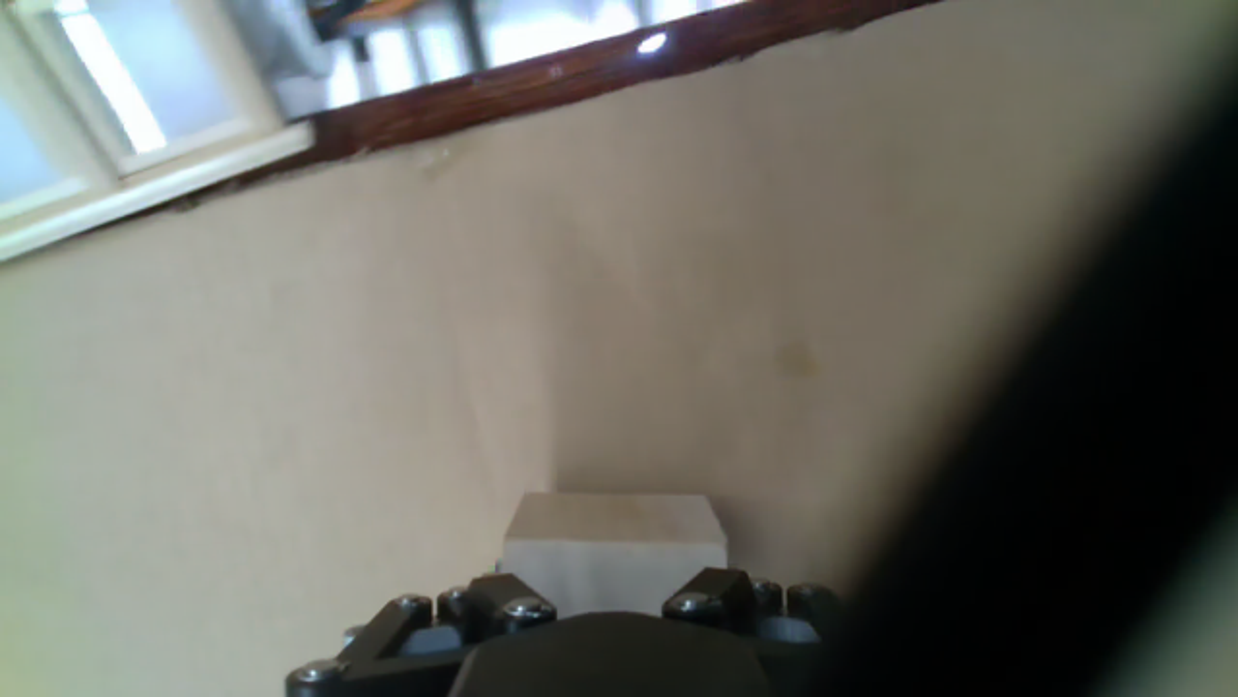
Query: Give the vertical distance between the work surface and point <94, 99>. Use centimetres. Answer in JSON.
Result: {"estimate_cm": 1.7}
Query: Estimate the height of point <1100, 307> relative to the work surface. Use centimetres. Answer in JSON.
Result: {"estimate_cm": 0.0}
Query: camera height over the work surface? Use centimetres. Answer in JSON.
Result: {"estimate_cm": 30.0}
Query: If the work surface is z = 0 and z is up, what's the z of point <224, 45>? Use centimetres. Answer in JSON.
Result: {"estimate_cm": 2.2}
